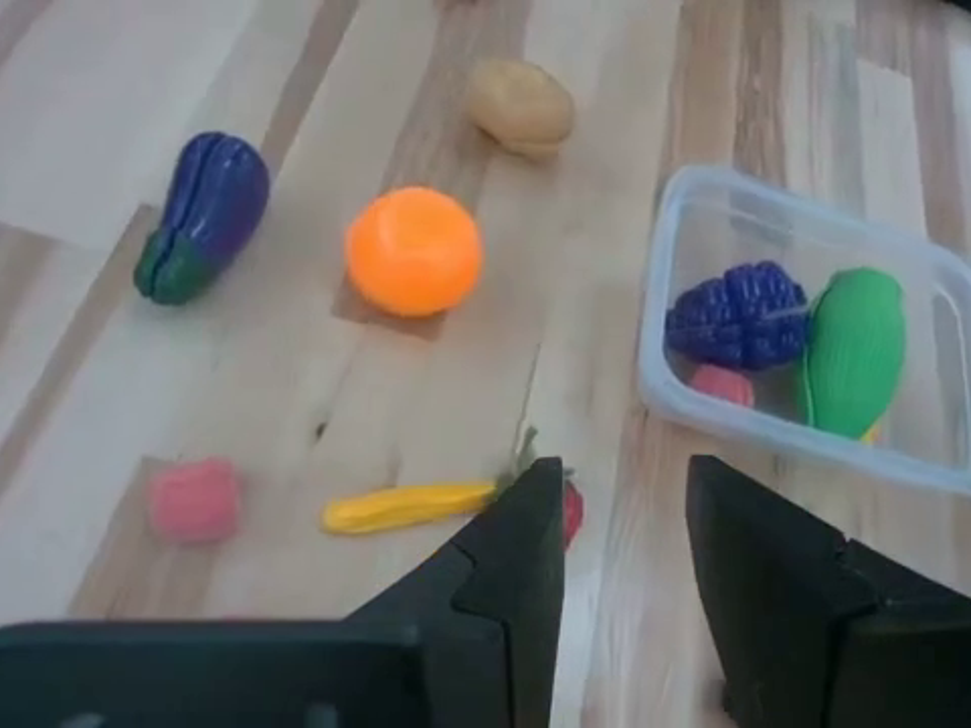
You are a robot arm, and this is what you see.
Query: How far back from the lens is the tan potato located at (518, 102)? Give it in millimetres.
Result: 311 millimetres
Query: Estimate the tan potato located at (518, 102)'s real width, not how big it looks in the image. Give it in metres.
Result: 0.056 metres
